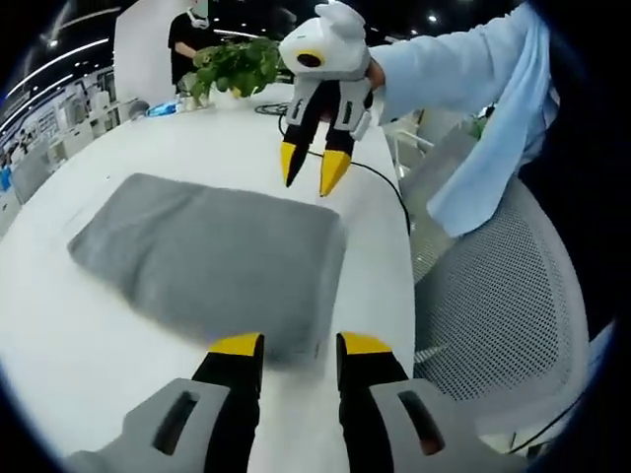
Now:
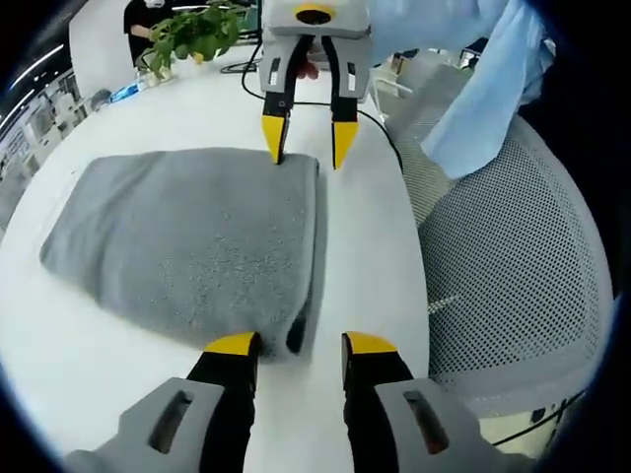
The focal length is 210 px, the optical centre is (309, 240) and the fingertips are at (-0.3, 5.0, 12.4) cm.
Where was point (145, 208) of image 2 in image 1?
[185, 232]
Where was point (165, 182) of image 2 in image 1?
[204, 214]
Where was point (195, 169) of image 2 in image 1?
[231, 207]
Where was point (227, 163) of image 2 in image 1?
[259, 205]
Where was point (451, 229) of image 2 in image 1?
[446, 284]
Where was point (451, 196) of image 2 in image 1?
[448, 255]
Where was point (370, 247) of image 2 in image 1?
[373, 293]
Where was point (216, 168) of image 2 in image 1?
[250, 209]
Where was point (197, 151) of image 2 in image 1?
[233, 192]
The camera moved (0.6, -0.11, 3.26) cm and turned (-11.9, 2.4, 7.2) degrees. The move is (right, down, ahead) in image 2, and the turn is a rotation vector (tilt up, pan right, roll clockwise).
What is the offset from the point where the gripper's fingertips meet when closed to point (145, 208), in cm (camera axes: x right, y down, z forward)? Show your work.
Same point in image 1: (185, 232)
Lens distortion: too large to triangulate
Estimated depth ~ 15.4 cm
Right of the camera ~ -15.7 cm
Down from the camera ~ -3.1 cm
From the fingertips = (right, down, depth) - fingertips = (-15.7, -3.1, 15.4) - (-0.3, 5.0, 12.4) = (-15.4, -8.1, 3.0) cm
Between the fingers? no
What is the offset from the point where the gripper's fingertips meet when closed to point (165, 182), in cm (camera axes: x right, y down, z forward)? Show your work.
Same point in image 1: (204, 214)
Lens distortion: too large to triangulate
Estimated depth ~ 17.1 cm
Right of the camera ~ -14.7 cm
Down from the camera ~ -5.9 cm
From the fingertips = (right, down, depth) - fingertips = (-14.7, -5.9, 17.1) - (-0.3, 5.0, 12.4) = (-14.4, -10.9, 4.7) cm
Between the fingers? no
